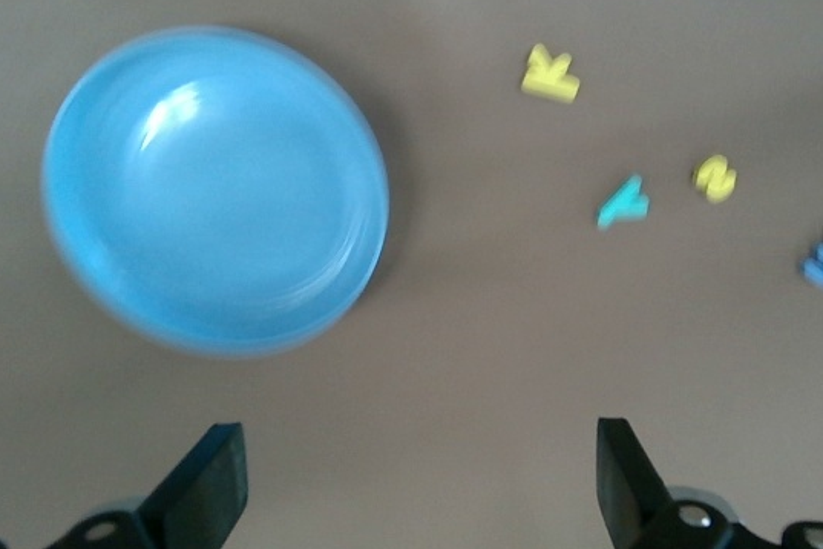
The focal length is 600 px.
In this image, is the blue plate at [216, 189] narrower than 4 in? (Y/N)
N
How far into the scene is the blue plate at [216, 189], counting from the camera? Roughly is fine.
Roughly 37 cm.
